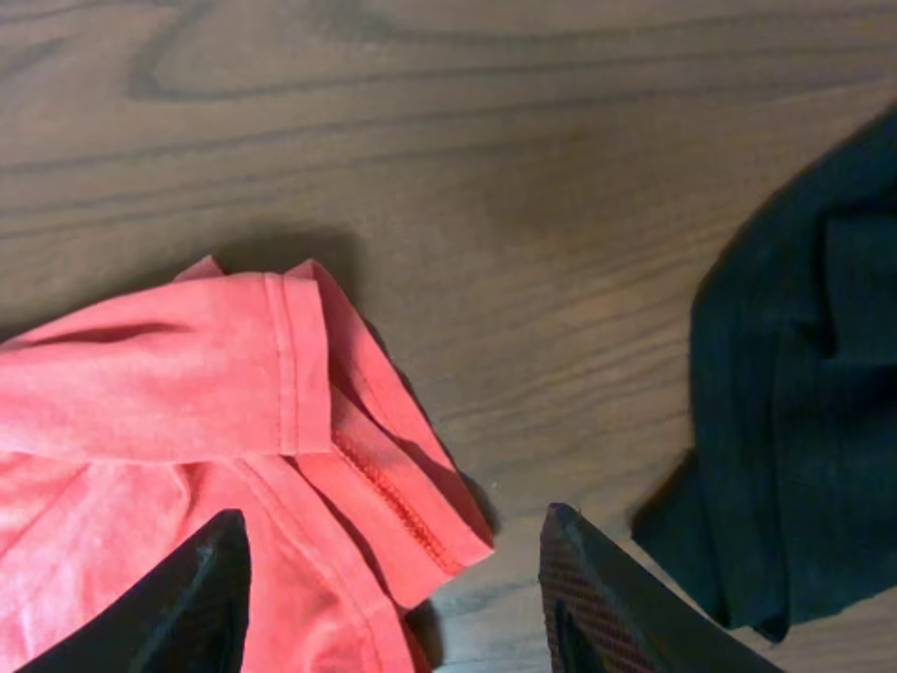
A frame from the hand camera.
### Which side would I find the small dark cloth seen at [830, 498] on relative to my fingers, left or right?
Right

### I'd like the distance from the camera to the small dark cloth seen at [830, 498]. I need it in inches. No need to be exact.
8 inches

